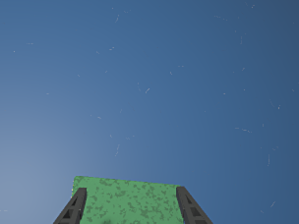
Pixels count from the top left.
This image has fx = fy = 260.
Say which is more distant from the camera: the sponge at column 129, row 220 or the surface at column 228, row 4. The surface at column 228, row 4.
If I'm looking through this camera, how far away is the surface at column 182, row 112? 34 cm.
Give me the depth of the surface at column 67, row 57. 33 cm.
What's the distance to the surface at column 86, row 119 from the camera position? 30 cm.
